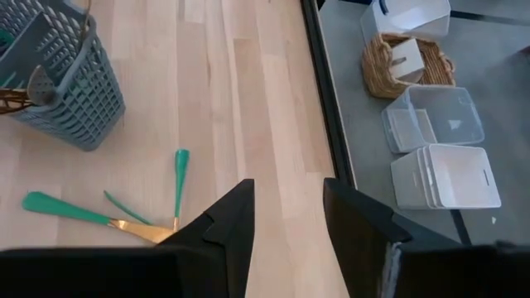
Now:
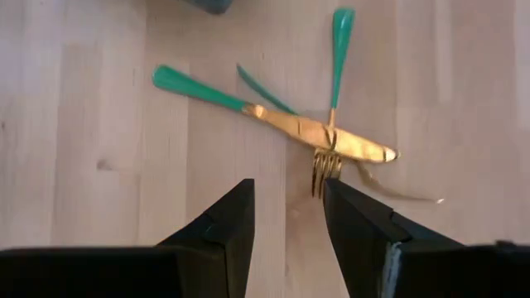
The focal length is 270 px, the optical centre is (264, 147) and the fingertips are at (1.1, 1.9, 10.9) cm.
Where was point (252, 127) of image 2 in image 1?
[116, 236]
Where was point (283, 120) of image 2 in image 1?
[141, 229]
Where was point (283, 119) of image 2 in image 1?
[141, 229]
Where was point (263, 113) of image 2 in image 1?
[124, 225]
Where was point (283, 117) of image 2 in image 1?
[141, 227]
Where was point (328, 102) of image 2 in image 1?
[173, 213]
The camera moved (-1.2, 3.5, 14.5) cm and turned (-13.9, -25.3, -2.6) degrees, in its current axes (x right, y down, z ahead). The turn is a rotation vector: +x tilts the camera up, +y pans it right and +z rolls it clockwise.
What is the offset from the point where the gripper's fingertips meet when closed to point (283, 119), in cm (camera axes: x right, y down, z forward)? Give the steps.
In image 1: (141, 229)
Lens distortion: small
With the camera's turn undone = (141, 229) rotated by (13.9, 25.3, 2.6) degrees = (269, 154)
Parallax in y = 154 - 119 = 35 px
Pixels from centre = 154 - 147 = 7 px
Depth = (focal length * move down - pixels from centre * move ahead) / parallax = (270 * 3.5 - 7 * 14.5) / 35 = (945 - 101.5) / 35 = 843.5 / 35 = 24.1 cm
Right of the camera = (x - centre x) * depth / focal length = (283 - 264) * 24.1 / 270 = 1.7 cm
Down from the camera = (y - centre y) * depth / focal length = (119 - 147) * 24.1 / 270 = -2.5 cm
Offset = (right, down, depth) - fingertips = (1.7, -2.5, 24.1) - (1.1, 1.9, 10.9) = (0.6, -4.4, 13.2) cm
If I closed now, would that point be between the fingertips? no
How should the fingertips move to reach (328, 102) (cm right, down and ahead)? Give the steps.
In image 1: (173, 213)
Lens distortion: small
With the camera's turn undone = (173, 213) rotated by (13.9, 25.3, 2.6) degrees = (296, 143)
Parallax in y = 143 - 102 = 41 px
Pixels from centre = 143 - 147 = -4 px
Depth = (focal length * move down - pixels from centre * move ahead) / parallax = (270 * 3.5 - (-4) * 14.5) / 41 = (945 - (-58)) / 41 = 1003 / 41 = 24.5 cm
Right of the camera = (x - centre x) * depth / focal length = (328 - 264) * 24.5 / 270 = 5.8 cm
Down from the camera = (y - centre y) * depth / focal length = (102 - 147) * 24.5 / 270 = -4.1 cm
Offset = (right, down, depth) - fingertips = (5.8, -4.1, 24.5) - (1.1, 1.9, 10.9) = (4.7, -6.0, 13.6) cm
If I closed now, would that point be between the fingertips? no
